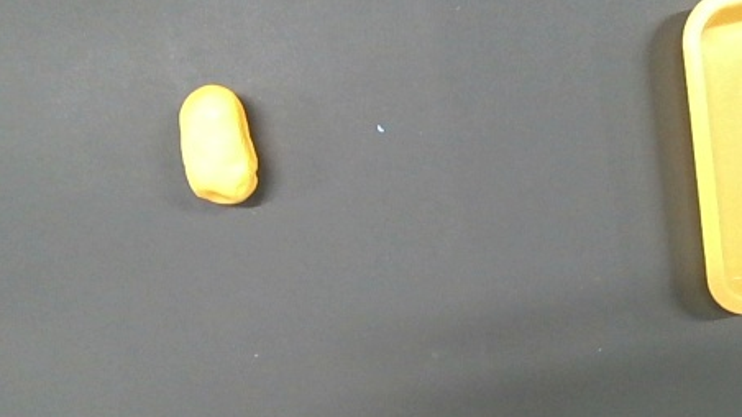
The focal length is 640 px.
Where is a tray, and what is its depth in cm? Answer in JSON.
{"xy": [719, 210], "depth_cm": 54.0}
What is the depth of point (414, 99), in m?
0.527
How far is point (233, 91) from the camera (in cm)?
52.5
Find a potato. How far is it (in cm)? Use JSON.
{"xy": [220, 146], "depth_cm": 48.9}
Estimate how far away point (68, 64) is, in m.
0.521
